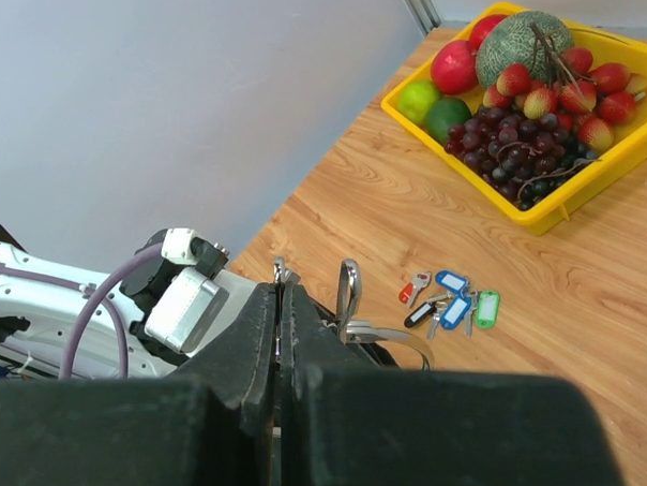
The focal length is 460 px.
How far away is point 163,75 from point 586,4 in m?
0.656

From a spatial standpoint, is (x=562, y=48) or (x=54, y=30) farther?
(x=54, y=30)

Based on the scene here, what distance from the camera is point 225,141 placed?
0.849 metres

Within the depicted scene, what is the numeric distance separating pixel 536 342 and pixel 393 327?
0.570ft

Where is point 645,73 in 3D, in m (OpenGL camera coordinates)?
(0.379, 0.201, -0.576)

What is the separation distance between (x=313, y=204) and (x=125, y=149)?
346 mm

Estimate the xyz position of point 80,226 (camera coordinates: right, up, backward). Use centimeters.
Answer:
(-42.9, 2.8, -77.2)

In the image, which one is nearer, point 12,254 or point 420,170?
point 12,254

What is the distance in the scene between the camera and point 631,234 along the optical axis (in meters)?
0.525

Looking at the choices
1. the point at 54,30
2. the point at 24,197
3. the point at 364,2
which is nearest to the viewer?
the point at 54,30

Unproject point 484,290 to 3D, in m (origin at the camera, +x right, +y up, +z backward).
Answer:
(0.194, -0.057, -0.581)

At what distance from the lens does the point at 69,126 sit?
2.301 feet

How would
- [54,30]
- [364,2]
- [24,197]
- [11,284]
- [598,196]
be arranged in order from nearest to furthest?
[11,284]
[598,196]
[54,30]
[24,197]
[364,2]

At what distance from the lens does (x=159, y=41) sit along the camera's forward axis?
2.369 feet

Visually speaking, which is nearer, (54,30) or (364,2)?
(54,30)

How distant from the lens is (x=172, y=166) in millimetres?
816

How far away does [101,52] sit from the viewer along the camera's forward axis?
0.684 metres

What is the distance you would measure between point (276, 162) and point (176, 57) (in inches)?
10.91

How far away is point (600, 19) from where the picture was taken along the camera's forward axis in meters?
0.705

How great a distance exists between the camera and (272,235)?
0.875 metres

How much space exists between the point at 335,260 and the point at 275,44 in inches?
16.16

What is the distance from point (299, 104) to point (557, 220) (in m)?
0.523

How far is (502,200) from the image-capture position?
0.558 m
